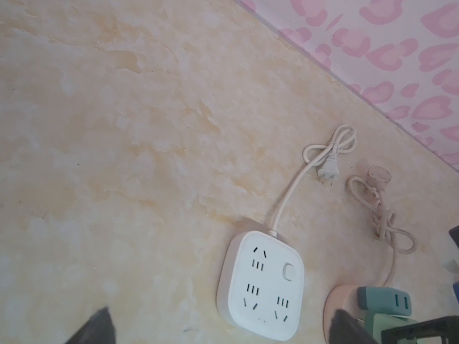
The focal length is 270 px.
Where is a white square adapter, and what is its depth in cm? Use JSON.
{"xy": [262, 271], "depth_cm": 30.5}
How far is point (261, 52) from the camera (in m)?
0.465
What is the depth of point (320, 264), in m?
0.386
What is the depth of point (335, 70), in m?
0.557
